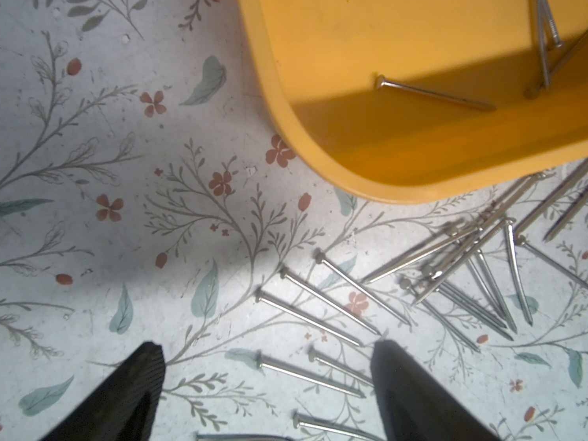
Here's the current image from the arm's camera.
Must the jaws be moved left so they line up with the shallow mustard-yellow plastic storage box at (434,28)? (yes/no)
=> No
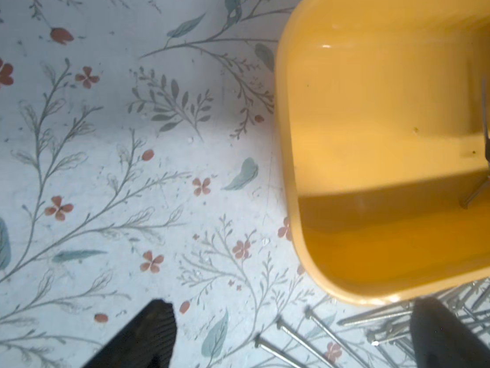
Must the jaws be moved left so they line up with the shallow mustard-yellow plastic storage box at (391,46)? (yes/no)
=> No
